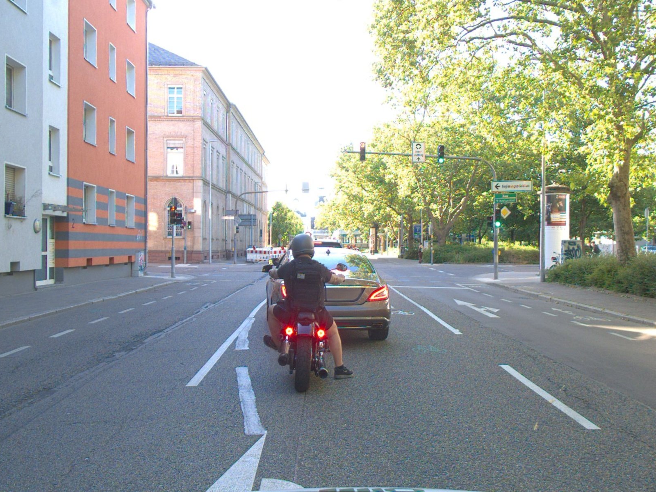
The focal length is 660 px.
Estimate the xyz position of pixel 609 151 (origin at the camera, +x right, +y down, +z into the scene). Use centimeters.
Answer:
(863, -277, 2015)

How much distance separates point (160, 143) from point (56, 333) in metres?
38.0

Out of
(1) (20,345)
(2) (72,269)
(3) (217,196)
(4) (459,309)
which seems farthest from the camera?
(3) (217,196)

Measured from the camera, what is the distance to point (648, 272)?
18040 mm

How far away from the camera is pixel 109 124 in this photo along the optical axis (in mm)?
25943

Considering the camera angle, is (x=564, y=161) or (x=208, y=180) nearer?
(x=208, y=180)

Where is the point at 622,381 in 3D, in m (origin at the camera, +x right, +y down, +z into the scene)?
(3.42, 1.50, 7.65)

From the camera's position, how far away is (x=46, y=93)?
20.3m

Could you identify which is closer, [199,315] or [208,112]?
[199,315]

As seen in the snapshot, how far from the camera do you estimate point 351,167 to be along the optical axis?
75.8 m

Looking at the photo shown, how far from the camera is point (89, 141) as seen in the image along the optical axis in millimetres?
24528

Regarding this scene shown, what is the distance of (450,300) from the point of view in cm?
1849

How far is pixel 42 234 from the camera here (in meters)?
19.7

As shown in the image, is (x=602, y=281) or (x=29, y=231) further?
(x=602, y=281)

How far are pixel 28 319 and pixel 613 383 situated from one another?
11.3 metres

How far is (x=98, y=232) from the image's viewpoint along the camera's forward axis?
24.7 m

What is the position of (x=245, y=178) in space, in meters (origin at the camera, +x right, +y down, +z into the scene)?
(-9.09, -7.15, 73.12)

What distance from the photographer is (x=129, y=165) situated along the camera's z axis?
28.6m

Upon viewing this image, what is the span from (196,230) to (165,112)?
8.50 meters

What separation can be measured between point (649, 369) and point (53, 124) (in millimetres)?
18412

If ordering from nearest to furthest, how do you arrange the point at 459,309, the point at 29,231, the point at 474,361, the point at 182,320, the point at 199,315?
the point at 474,361 → the point at 182,320 → the point at 199,315 → the point at 459,309 → the point at 29,231

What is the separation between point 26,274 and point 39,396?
13.4 meters

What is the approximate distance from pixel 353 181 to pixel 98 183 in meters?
53.2
